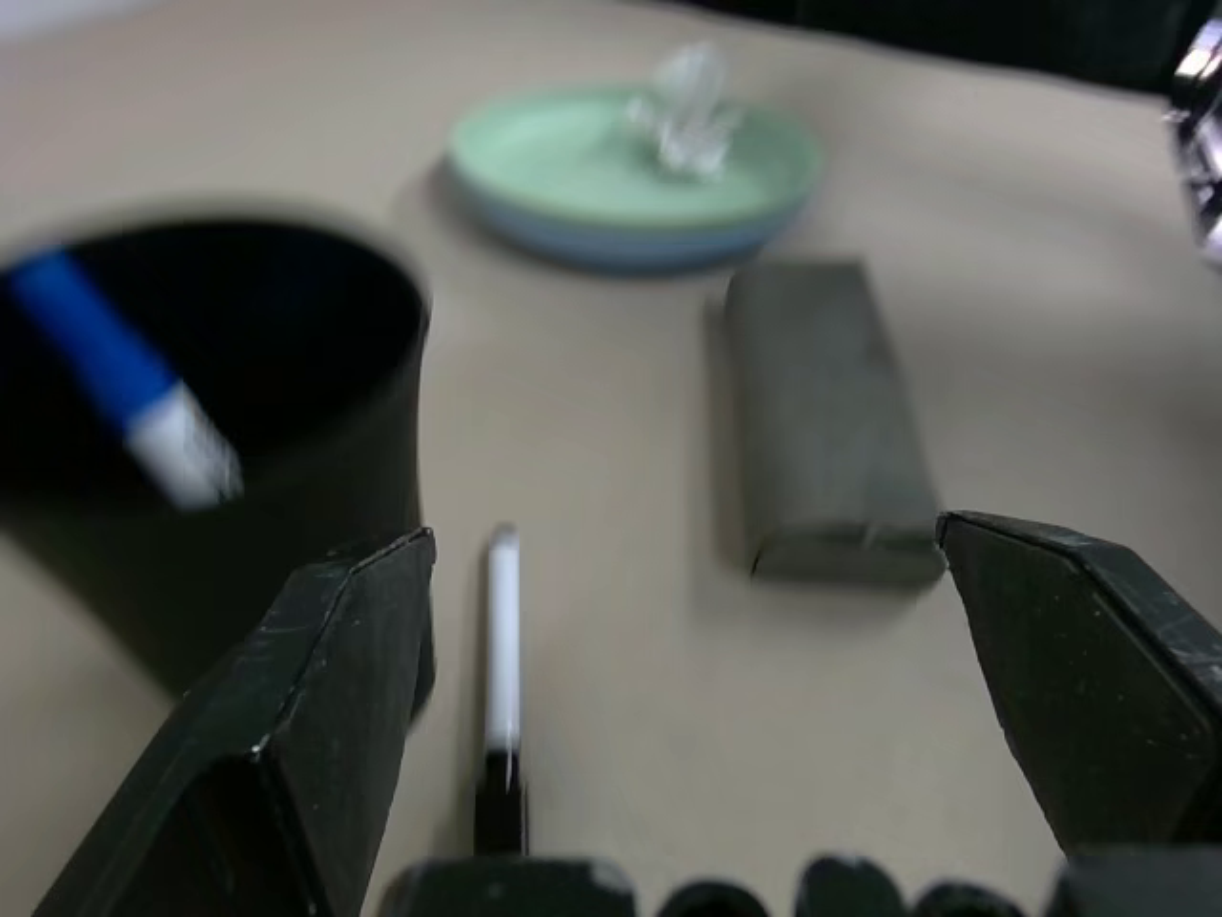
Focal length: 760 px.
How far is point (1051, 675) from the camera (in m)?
0.079
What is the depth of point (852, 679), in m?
0.212
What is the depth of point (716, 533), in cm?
24.4
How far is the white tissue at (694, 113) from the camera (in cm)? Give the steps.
Real span ≈ 5.7 cm
Edges: (655, 74), (728, 147)
Span in the image = √((728 − 655)² + (147 − 74)²) = 103 px
Depth = focal length × real span ÷ span in the image = 760 × 5.7 ÷ 103 = 42.1 cm
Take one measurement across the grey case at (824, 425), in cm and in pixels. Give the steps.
Real span ≈ 6.0 cm
Edges: (740, 434), (913, 417)
Span in the image = √((913 − 740)² + (434 − 417)²) = 174 px
